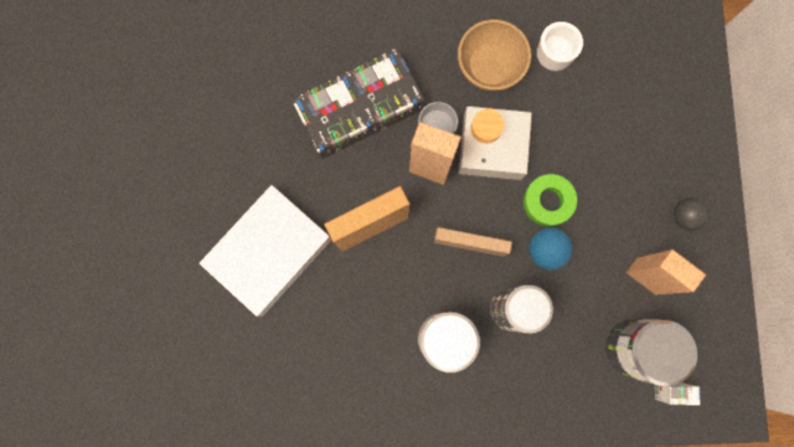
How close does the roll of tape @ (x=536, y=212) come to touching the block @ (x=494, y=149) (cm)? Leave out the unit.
1.3
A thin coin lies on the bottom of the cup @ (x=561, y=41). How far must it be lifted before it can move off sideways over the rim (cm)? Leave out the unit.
3.1
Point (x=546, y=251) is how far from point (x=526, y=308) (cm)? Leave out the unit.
11.7
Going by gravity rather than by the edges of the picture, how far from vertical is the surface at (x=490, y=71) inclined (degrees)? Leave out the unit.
90
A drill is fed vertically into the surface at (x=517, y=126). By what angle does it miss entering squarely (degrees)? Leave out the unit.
0
